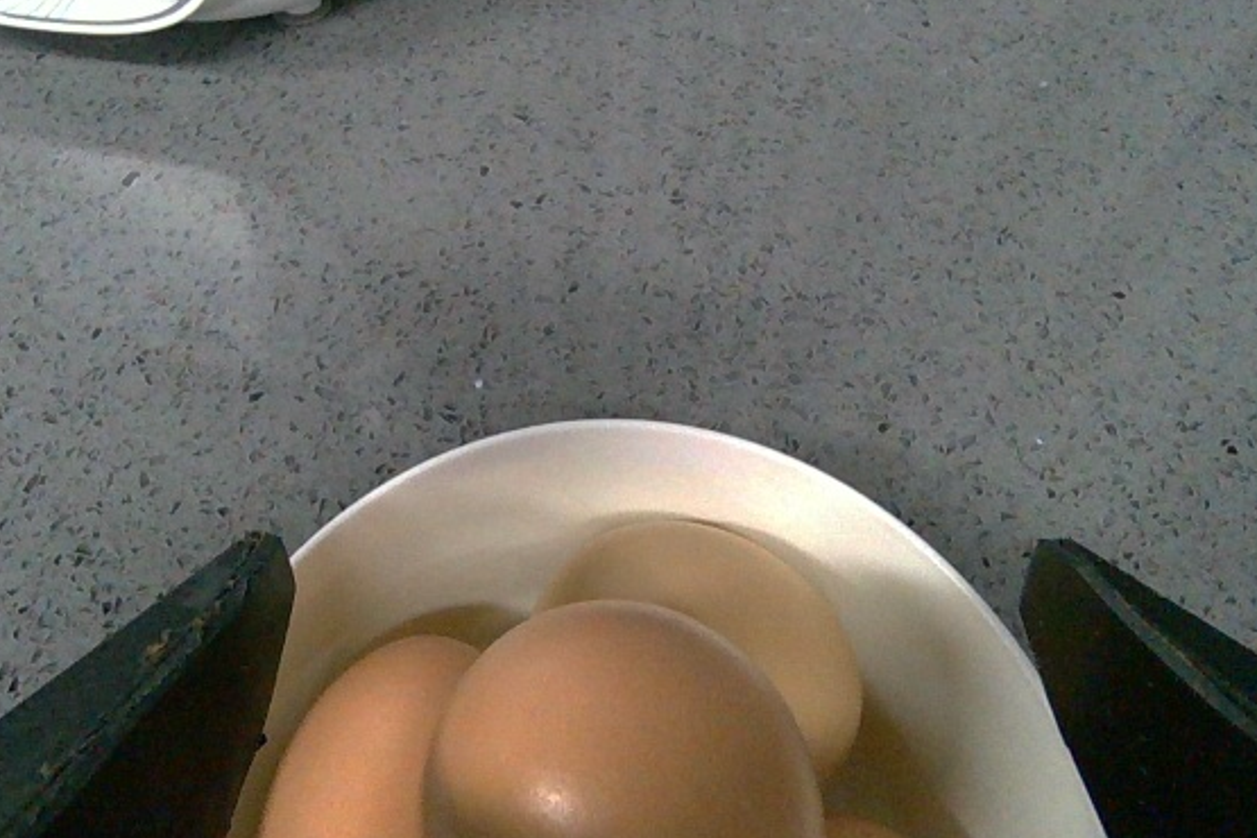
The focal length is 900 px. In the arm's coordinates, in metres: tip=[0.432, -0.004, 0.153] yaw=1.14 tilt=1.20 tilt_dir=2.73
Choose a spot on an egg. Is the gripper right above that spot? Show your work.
Egg: pixel (614, 755)
Going straight down, the gripper lands at: (630, 749)
Error right in the picture ≈ -0.003 m
Error up in the picture ≈ -0.022 m
Picture right, in the arm's axes = (cos(yaw), sin(yaw)) = (cos(1.14), sin(1.14)) = (0.418, 0.909)
Picture up, in the arm's axes = (-sin(yaw), cos(yaw)) = (-0.909, 0.418)
Move = error right × picture right + error up × picture up = -0.003 × (0.418, 0.909) + (-0.022) × (-0.909, 0.418) = (0.019, -0.012) m
Goal = tip + move = (0.432, -0.004) + (0.019, -0.012) = (0.451, -0.016) m
Length of the move = √(0.019² + (-0.012)²) = 0.022 m
Lined up (within 0.02 m)? 0.022 ≥ 0.02, so no
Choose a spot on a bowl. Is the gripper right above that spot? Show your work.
Bowl: pixel (961, 762)
Going straight down, the gripper lands at: (630, 749)
Error right in the picture ≈ 0.046 m
Error up in the picture ≈ -0.011 m
Picture right, in the arm's axes = (cos(yaw), sin(yaw)) = (cos(1.14), sin(1.14)) = (0.418, 0.909)
Picture up, in the arm's axes = (-sin(yaw), cos(yaw)) = (-0.909, 0.418)
Move = error right × picture right + error up × picture up = 0.046 × (0.418, 0.909) + (-0.011) × (-0.909, 0.418) = (0.029, 0.037) m
Goal = tip + move = (0.432, -0.004) + (0.029, 0.037) = (0.461, 0.033) m
Length of the move = √(0.029² + 0.037²) = 0.047 m
Lined up (within 0.02 m)? 0.047 ≥ 0.02, so no
